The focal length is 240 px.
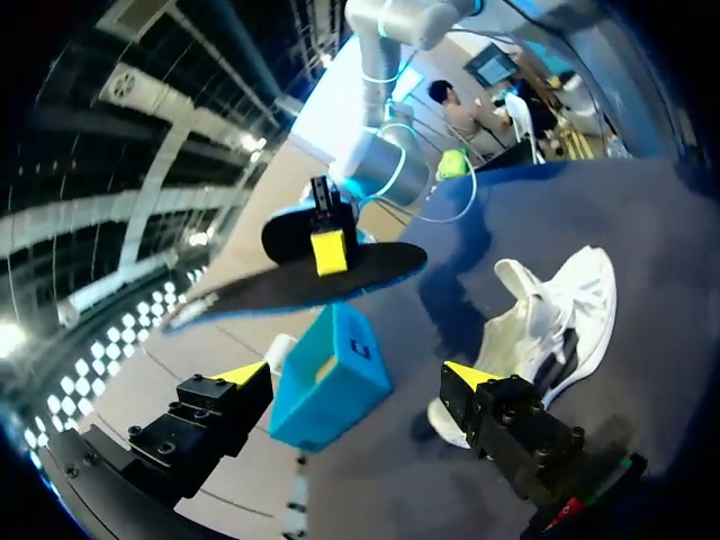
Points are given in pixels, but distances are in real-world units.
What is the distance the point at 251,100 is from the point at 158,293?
5158 millimetres

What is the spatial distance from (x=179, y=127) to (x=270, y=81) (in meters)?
2.366

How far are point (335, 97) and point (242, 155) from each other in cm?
454.2

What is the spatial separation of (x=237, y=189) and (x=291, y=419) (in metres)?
5.931

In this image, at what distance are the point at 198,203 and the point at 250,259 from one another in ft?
12.442

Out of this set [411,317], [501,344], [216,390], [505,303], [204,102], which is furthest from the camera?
[204,102]

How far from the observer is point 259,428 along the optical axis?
66.82 inches

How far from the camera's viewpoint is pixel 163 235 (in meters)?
4.290

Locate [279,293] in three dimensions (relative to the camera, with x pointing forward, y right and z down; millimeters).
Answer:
(162, -55, 12)

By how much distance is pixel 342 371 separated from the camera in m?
0.418

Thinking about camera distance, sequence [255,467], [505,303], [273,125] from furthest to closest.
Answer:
[273,125]
[255,467]
[505,303]

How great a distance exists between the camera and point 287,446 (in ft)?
5.676

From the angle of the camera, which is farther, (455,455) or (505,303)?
(505,303)

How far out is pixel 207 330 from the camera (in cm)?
201.1

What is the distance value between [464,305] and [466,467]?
0.992 feet

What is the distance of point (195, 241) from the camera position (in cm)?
531.5

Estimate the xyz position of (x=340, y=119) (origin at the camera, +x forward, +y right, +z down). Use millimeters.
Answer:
(1635, -143, -1269)

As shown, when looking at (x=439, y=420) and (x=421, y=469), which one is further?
(x=421, y=469)

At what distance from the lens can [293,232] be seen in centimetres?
26.3

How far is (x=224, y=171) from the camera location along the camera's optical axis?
4821mm

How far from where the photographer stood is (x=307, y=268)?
0.193 metres

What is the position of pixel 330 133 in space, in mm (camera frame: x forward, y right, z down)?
(1740, -233, -1199)

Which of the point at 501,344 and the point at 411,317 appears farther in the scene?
the point at 411,317
